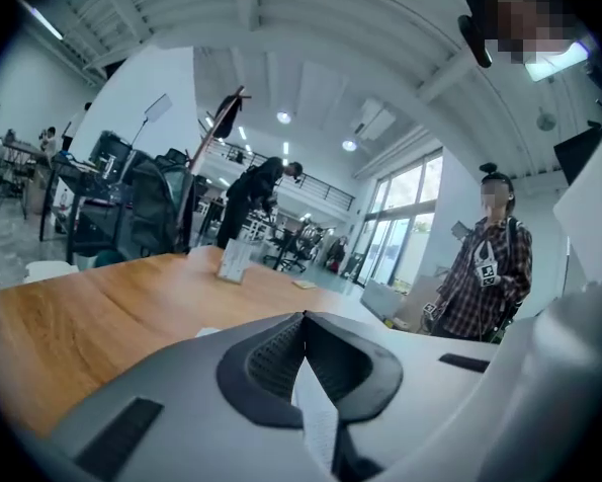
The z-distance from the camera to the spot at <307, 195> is 5.93 meters.
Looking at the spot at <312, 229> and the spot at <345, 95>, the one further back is the spot at <345, 95>.
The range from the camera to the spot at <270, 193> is 1.62 meters.
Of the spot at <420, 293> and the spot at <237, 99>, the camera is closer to the spot at <237, 99>.
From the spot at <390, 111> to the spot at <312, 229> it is 4.14 meters.
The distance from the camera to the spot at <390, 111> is 3.01 meters.
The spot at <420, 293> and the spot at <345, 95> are 4.99 meters apart.
